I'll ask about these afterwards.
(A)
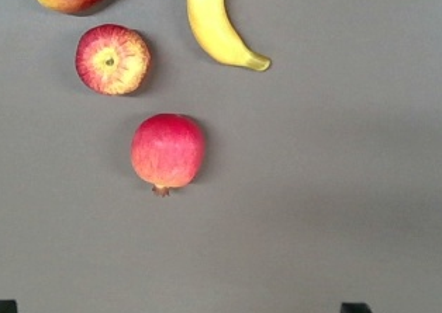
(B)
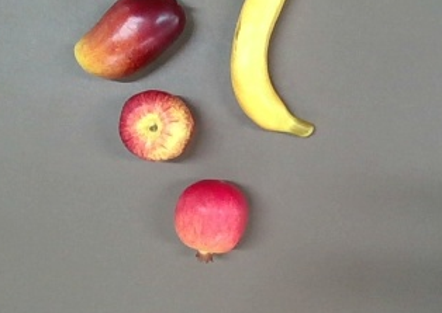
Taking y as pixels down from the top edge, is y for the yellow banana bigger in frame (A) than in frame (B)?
No.
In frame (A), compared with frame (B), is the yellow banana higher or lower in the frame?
Higher.
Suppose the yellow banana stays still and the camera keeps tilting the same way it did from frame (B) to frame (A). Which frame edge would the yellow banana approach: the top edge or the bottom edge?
The top edge.
